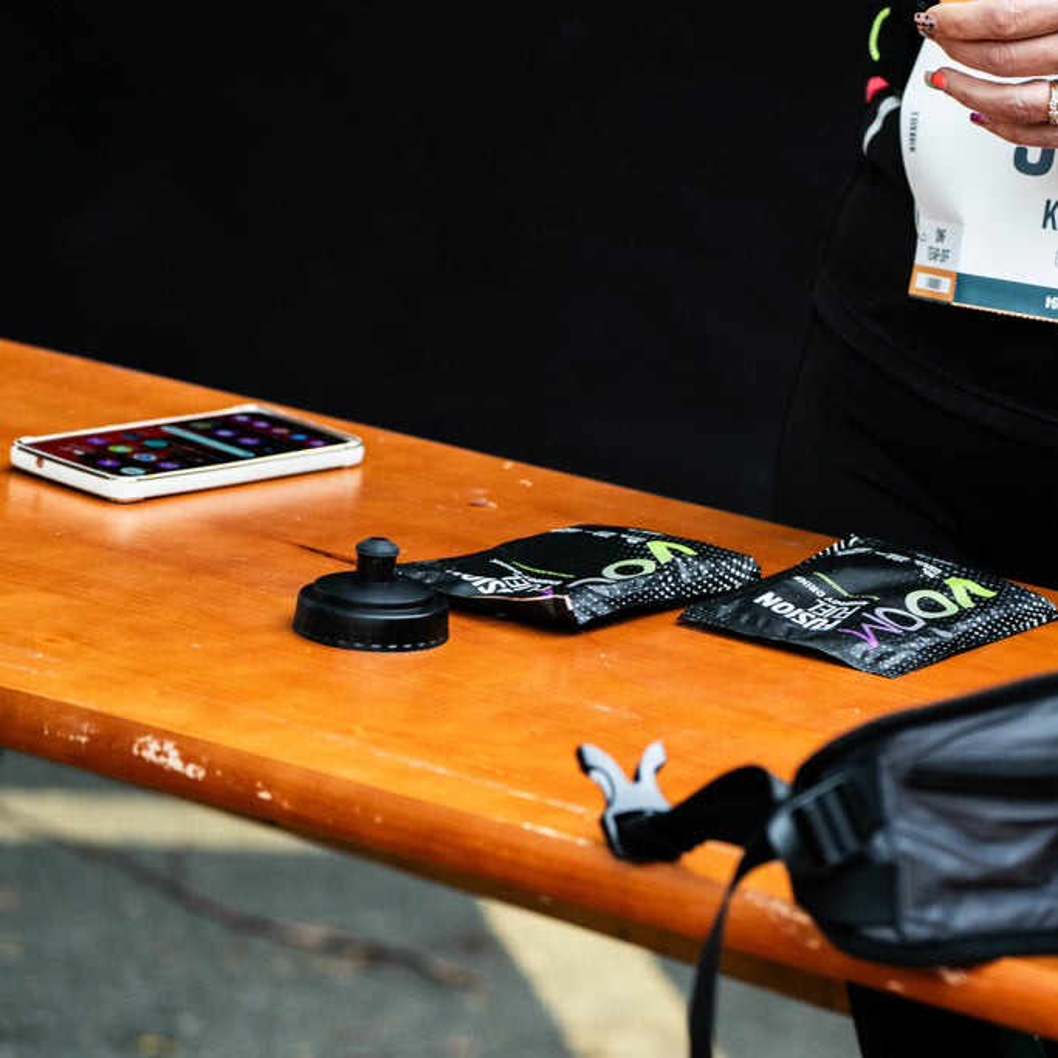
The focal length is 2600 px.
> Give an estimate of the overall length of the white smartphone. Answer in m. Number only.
0.17
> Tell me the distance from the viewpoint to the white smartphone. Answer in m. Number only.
1.30
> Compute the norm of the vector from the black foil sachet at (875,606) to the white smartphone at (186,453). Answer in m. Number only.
0.38
